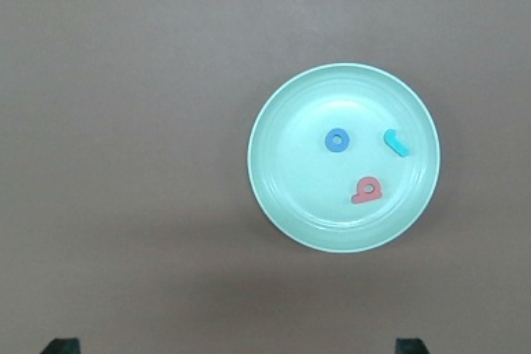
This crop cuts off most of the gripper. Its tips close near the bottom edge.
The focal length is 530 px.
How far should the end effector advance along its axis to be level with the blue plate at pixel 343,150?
0.405 m.
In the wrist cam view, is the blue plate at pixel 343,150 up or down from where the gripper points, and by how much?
Up: 0.025 m.
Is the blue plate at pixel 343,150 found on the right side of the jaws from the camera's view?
Yes.
